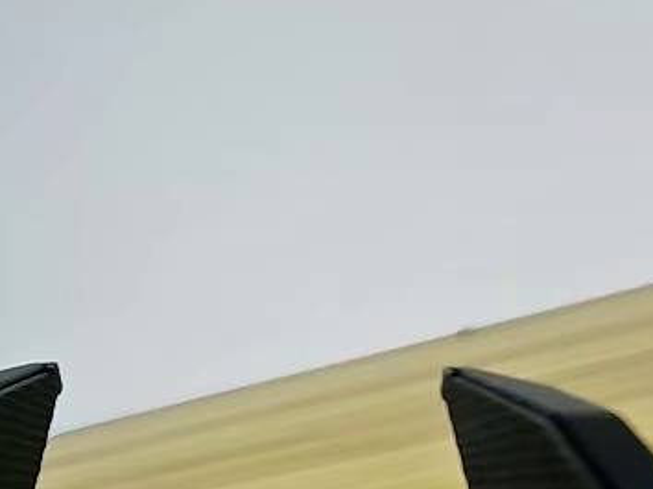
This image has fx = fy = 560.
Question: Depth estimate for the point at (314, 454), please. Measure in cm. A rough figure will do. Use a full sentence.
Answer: The point at (314, 454) sits 51 centimetres from the camera.

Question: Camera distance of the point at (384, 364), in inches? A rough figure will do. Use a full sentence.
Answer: The point at (384, 364) is at a depth of 29 inches.

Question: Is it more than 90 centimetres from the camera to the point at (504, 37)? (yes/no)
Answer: No

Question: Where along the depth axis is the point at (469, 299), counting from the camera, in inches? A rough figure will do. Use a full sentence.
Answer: Seen from the camera, the point at (469, 299) lies at a depth of 28 inches.

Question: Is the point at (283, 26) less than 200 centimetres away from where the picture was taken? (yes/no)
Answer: Yes

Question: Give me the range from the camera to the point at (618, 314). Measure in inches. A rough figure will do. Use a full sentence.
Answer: Along the camera's viewing axis, the point at (618, 314) is 27 inches out.

